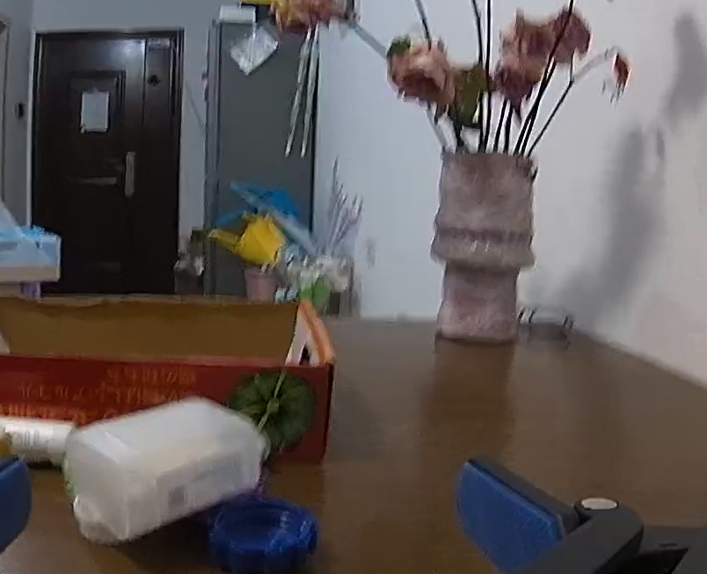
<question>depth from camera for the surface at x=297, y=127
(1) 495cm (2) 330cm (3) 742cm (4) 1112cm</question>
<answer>2</answer>
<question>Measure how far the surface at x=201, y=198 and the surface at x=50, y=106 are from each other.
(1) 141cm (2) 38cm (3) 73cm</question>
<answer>1</answer>
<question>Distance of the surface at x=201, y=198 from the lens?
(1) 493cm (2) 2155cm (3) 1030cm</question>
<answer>1</answer>
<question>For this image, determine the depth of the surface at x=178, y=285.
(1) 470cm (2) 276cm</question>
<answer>1</answer>
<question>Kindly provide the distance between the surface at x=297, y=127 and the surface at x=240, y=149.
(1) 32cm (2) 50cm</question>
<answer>1</answer>
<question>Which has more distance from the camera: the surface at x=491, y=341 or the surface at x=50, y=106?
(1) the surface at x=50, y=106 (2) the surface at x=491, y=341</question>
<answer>1</answer>
